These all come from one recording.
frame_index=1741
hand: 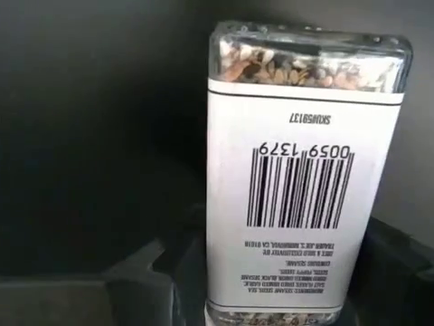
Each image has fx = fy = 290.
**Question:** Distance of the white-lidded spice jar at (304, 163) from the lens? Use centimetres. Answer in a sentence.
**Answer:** From the lens, the white-lidded spice jar at (304, 163) is about 6.9 cm away.

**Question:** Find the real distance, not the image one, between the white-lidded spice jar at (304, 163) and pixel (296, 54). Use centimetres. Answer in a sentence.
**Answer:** Taking depth into account, the white-lidded spice jar at (304, 163) and pixel (296, 54) are 2.5 cm apart.

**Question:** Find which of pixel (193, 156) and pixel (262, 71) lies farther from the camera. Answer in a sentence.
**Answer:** Seen from the camera, of pixel (193, 156) and pixel (262, 71) the further one is pixel (193, 156).

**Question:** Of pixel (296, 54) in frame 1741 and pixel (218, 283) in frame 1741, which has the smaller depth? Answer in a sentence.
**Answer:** When pixel (296, 54) in frame 1741 and pixel (218, 283) in frame 1741 are compared by distance to the camera, the closer is pixel (296, 54) in frame 1741.

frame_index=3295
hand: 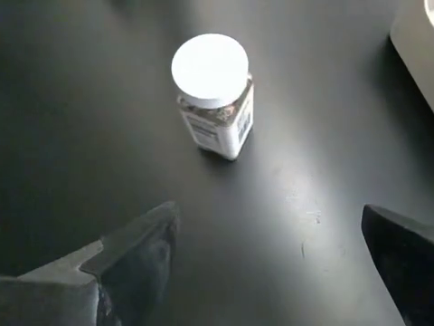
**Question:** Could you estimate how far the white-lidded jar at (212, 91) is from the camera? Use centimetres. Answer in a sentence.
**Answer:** The camera is separated from the white-lidded jar at (212, 91) by 17.7 cm.

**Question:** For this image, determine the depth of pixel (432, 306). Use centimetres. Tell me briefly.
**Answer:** The distance from the camera to pixel (432, 306) is 6.8 cm.

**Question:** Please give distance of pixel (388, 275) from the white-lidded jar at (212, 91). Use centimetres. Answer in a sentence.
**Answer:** Between pixel (388, 275) and the white-lidded jar at (212, 91), the distance is 13.2 cm.

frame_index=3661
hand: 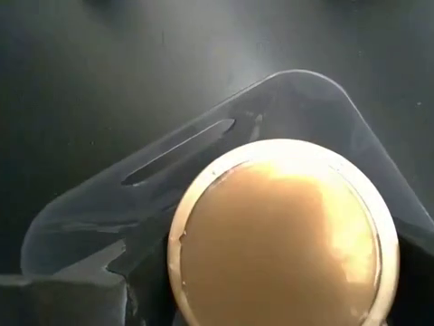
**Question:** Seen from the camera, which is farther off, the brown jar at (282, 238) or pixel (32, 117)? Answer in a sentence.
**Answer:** Ranking the brown jar at (282, 238) and pixel (32, 117) by depth, the farther comes out as pixel (32, 117).

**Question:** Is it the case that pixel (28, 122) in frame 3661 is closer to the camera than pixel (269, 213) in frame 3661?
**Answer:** nope

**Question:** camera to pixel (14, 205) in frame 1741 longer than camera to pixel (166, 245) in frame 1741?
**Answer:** yep

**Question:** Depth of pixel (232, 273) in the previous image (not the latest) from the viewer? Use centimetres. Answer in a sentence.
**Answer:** Along the camera's viewing axis, pixel (232, 273) in the previous image (not the latest) is 24.5 cm out.

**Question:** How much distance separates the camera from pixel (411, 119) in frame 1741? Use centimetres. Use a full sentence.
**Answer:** The distance between the camera and pixel (411, 119) in frame 1741 comes out to 12.0 cm.

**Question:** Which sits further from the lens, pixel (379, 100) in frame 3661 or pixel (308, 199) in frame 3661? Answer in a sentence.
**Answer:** Measured from the camera, the farther of pixel (308, 199) in frame 3661 and pixel (379, 100) in frame 3661 is pixel (379, 100) in frame 3661.

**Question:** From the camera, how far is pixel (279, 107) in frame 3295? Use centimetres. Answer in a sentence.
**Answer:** Seen from the camera, pixel (279, 107) in frame 3295 lies at a depth of 28.9 cm.

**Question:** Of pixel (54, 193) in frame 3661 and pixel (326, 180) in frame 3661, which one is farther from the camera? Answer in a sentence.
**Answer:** Between pixel (326, 180) in frame 3661 and pixel (54, 193) in frame 3661, the object deeper in the scene is pixel (54, 193) in frame 3661.

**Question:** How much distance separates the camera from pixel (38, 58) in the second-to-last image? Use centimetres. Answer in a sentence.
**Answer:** Pixel (38, 58) in the second-to-last image has a depth from the camera of 34.4 cm.

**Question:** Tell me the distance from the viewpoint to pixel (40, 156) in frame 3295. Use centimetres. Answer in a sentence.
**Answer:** Seen from the camera, pixel (40, 156) in frame 3295 lies at a depth of 30.3 cm.

